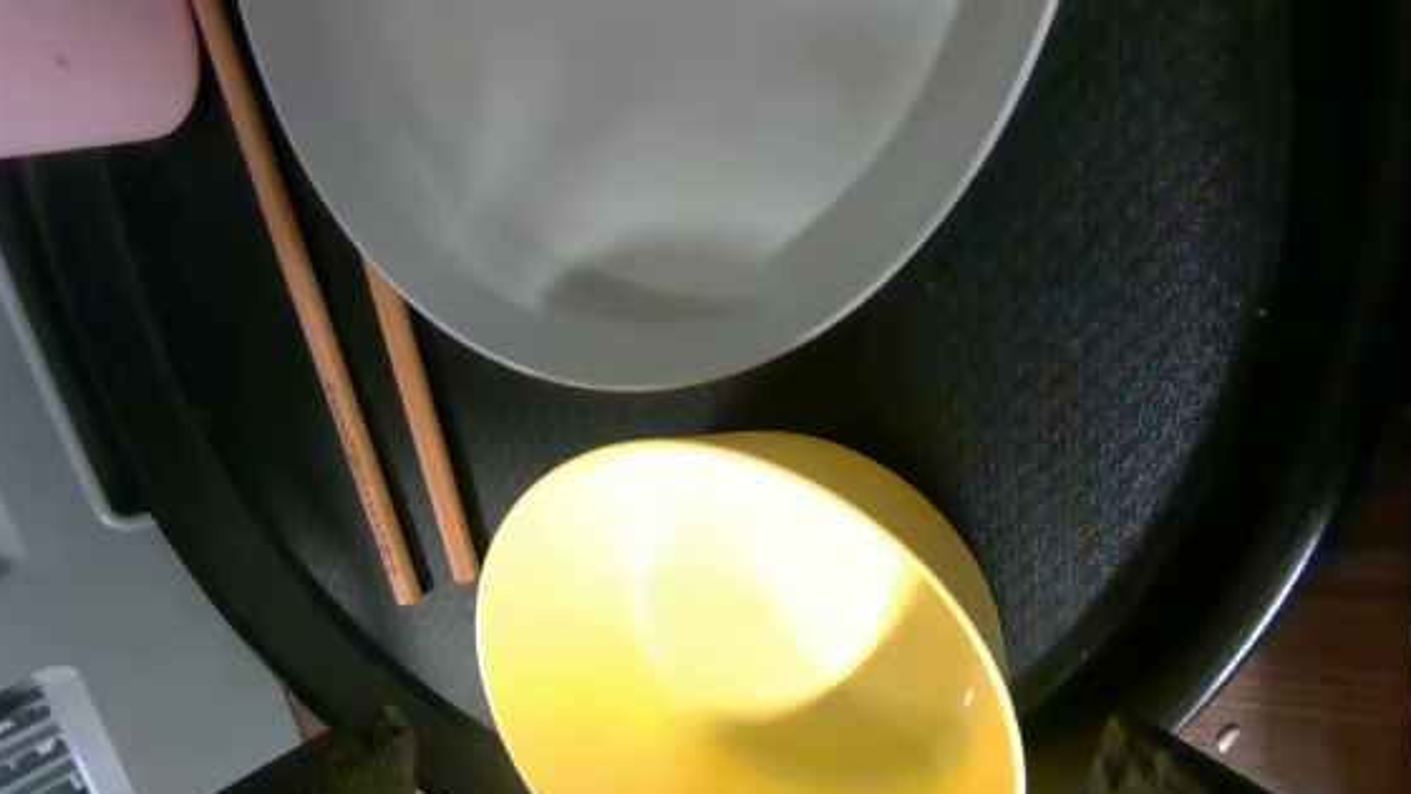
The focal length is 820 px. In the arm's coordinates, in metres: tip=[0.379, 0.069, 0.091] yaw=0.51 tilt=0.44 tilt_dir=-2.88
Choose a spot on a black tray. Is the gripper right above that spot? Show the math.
Black tray: at (1104, 374)
Going straight down, the gripper lands at: (914, 515)
Error right in the picture ≈ 0.031 m
Error up in the picture ≈ 0.029 m
Picture right, in the arm's axes = (cos(yaw), sin(yaw)) = (cos(0.51), sin(0.51)) = (0.873, 0.488)
Picture up, in the arm's axes = (-sin(yaw), cos(yaw)) = (-0.488, 0.873)
Move = error right · picture right + error up · picture up = 0.031 · (0.873, 0.488) + 0.029 · (-0.488, 0.873) = (0.013, 0.040) m
New position = tip + move = (0.379, 0.069) + (0.013, 0.040) = (0.392, 0.109) m
Distance to move = √(0.013² + 0.040²) = 0.042 m
Lined up (within 0.02 m)? 0.042 ≥ 0.02, so no
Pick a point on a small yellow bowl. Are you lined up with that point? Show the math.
Small yellow bowl: at (742, 633)
Going straight down, the gripper lands at: (914, 515)
Error right in the picture ≈ -0.044 m
Error up in the picture ≈ -0.046 m
Picture right, in the arm's axes = (cos(yaw), sin(yaw)) = (cos(0.51), sin(0.51)) = (0.873, 0.488)
Picture up, in the arm's axes = (-sin(yaw), cos(yaw)) = (-0.488, 0.873)
Move = error right · picture right + error up · picture up = -0.044 · (0.873, 0.488) + (-0.046) · (-0.488, 0.873) = (-0.016, -0.062) m
New position = tip + move = (0.379, 0.069) + (-0.016, -0.062) = (0.363, 0.007) m
Distance to move = √((-0.016)² + (-0.062)²) = 0.064 m
Lined up (within 0.02 m)? 0.064 ≥ 0.02, so no
